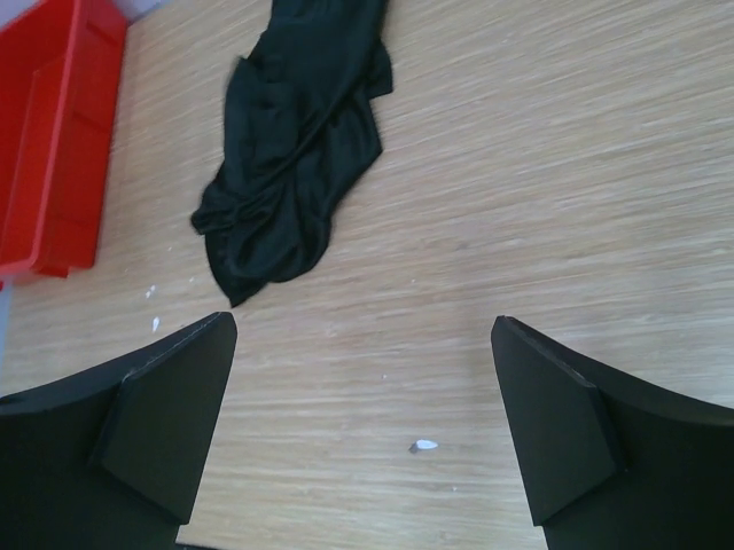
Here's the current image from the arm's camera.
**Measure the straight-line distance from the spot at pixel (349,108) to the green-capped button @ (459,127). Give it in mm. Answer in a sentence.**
I don't see the green-capped button anywhere in the frame.

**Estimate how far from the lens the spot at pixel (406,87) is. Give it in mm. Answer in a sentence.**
The camera is 415 mm from the spot at pixel (406,87).

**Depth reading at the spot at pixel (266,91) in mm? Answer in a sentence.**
The depth is 454 mm.

